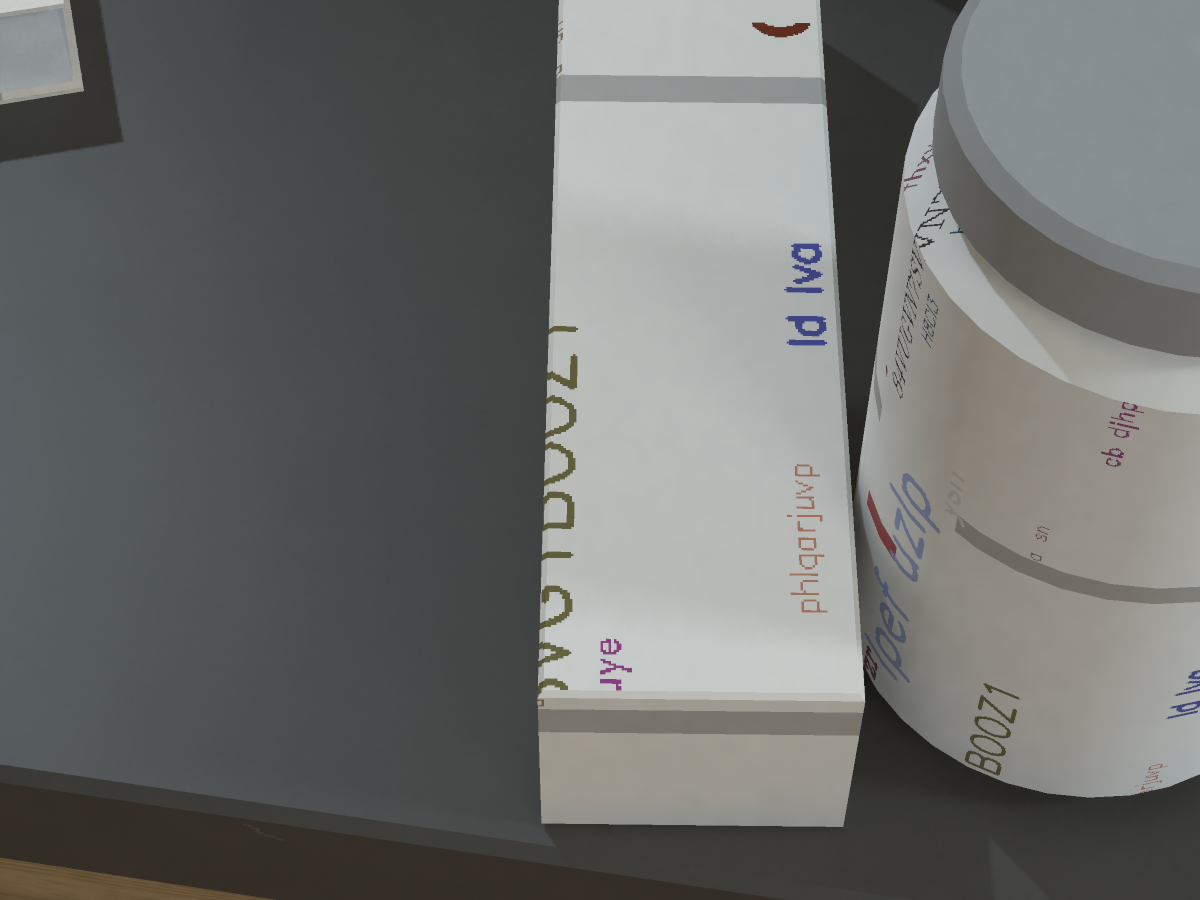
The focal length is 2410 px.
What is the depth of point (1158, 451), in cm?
29.0
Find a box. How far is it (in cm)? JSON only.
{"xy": [695, 427], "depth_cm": 35.8}
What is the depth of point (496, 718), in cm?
37.1
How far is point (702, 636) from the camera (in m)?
0.336
